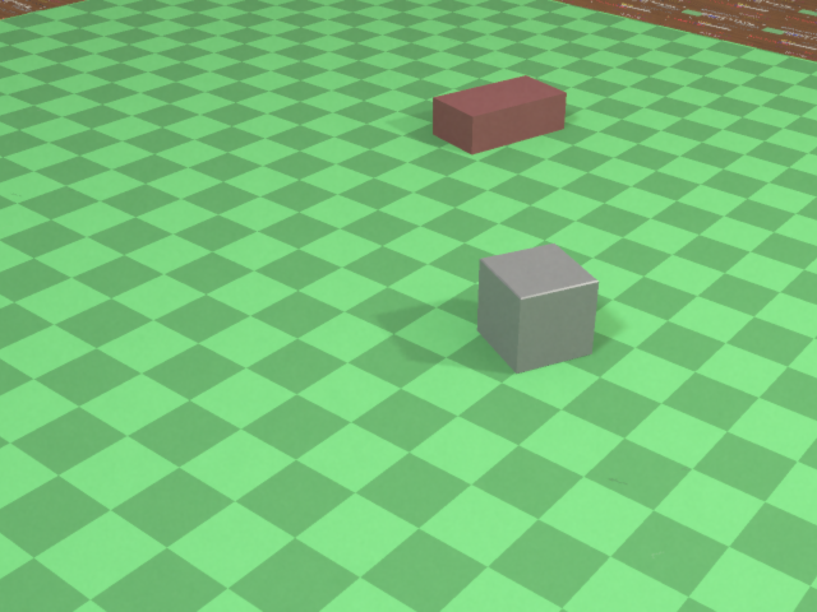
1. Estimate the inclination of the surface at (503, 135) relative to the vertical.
0 deg
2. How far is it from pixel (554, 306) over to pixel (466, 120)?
20 cm
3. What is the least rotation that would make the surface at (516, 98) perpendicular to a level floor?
88 deg
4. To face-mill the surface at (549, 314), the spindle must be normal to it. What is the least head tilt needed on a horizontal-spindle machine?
0 deg
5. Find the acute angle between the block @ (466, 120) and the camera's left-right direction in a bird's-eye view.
35 deg
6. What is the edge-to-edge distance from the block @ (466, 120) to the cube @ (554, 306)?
16 cm
